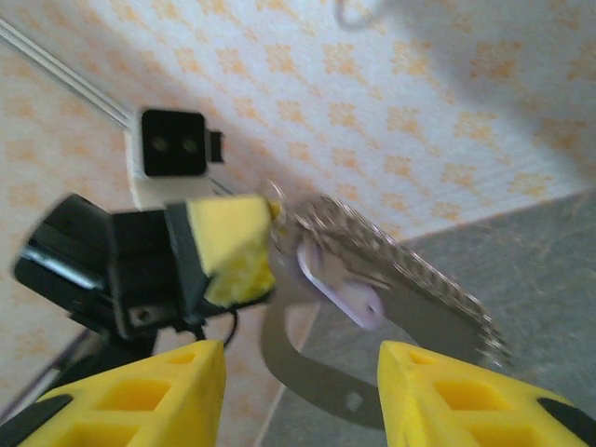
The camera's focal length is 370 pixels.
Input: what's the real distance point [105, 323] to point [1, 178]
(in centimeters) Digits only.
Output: 63.5
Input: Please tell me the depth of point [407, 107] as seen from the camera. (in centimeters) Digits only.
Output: 50.0
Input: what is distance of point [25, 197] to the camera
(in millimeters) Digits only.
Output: 710
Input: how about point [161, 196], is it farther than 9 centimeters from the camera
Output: yes
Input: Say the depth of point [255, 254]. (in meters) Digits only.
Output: 0.163
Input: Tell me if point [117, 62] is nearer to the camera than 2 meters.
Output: yes
